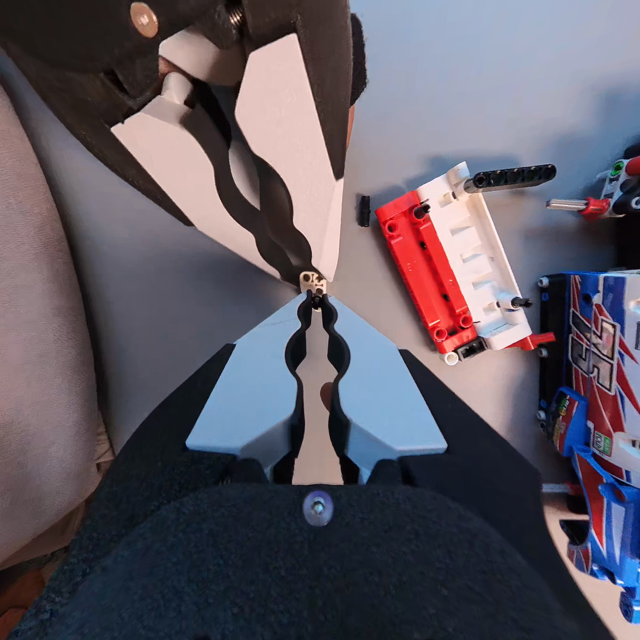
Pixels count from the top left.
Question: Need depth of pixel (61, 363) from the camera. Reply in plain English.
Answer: The z-distance from the camera to pixel (61, 363) is 175 millimeters.

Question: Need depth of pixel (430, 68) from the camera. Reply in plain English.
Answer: The z-distance from the camera to pixel (430, 68) is 134 millimeters.

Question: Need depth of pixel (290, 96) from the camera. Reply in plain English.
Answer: The z-distance from the camera to pixel (290, 96) is 79 millimeters.

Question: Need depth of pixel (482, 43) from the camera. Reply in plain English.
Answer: The z-distance from the camera to pixel (482, 43) is 129 millimeters.

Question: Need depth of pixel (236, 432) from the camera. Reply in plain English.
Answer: The z-distance from the camera to pixel (236, 432) is 67 millimeters.

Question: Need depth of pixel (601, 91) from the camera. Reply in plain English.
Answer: The z-distance from the camera to pixel (601, 91) is 126 millimeters.

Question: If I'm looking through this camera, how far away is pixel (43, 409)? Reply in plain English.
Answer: The distance between the lens and pixel (43, 409) is 168 millimeters.

